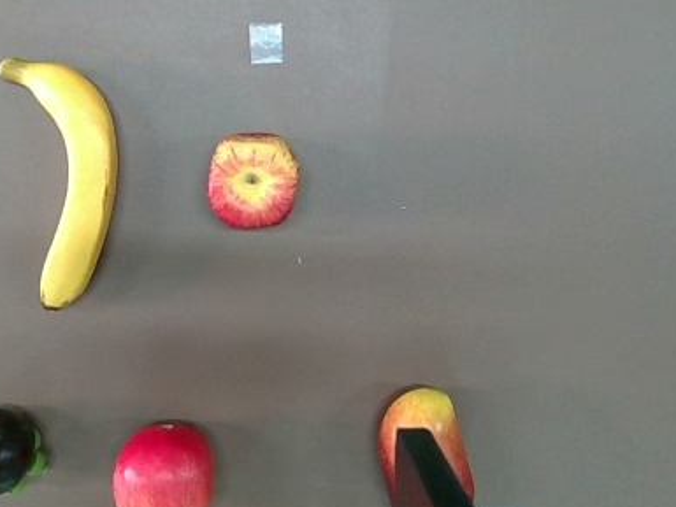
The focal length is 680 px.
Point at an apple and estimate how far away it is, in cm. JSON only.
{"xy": [255, 169], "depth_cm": 46.1}
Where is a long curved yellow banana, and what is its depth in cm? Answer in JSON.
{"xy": [64, 90], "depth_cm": 49.0}
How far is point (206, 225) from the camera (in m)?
0.53
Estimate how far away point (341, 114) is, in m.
0.52
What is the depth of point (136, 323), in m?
0.54
